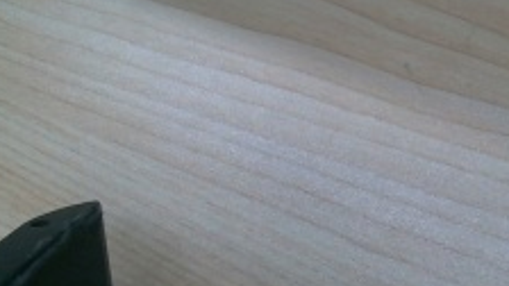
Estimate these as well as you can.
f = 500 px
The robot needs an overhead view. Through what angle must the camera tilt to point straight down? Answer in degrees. 30
